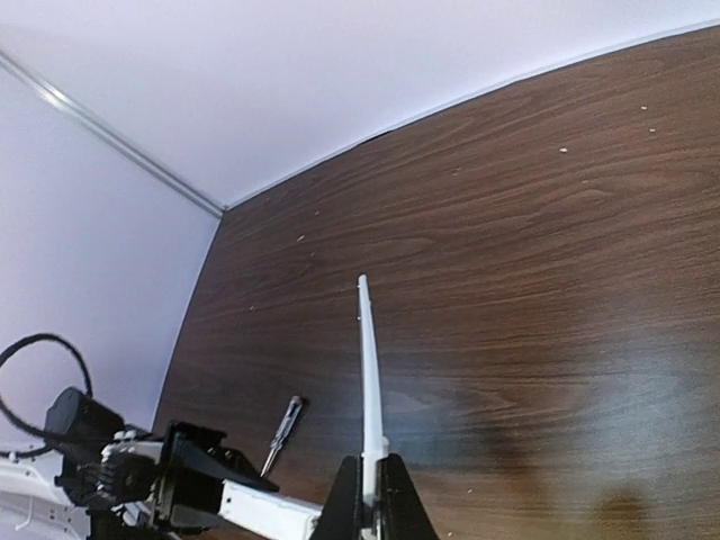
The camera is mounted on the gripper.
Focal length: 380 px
<question>Compare the depth of the spot at (156, 279) and the spot at (641, 116). Which is farther?</question>
<answer>the spot at (156, 279)</answer>
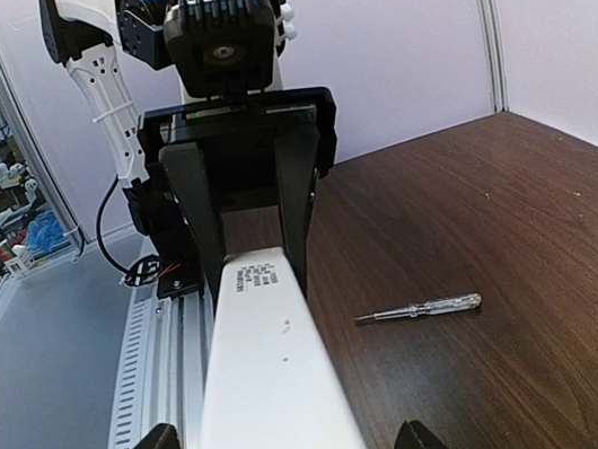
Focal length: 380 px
<question>Compare the depth of the spot at (493, 290) and the spot at (500, 100). Which is farther?</question>
<answer>the spot at (500, 100)</answer>
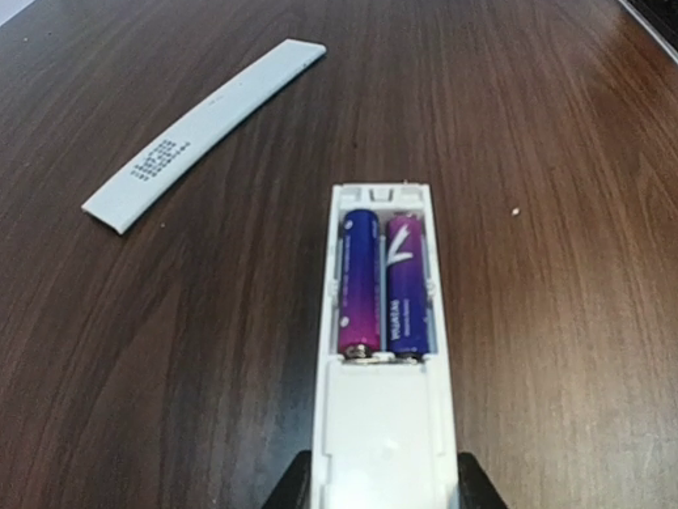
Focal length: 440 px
<question>Compare the depth of the spot at (284, 370) and the spot at (254, 158). Which is farther?</question>
<answer>the spot at (254, 158)</answer>
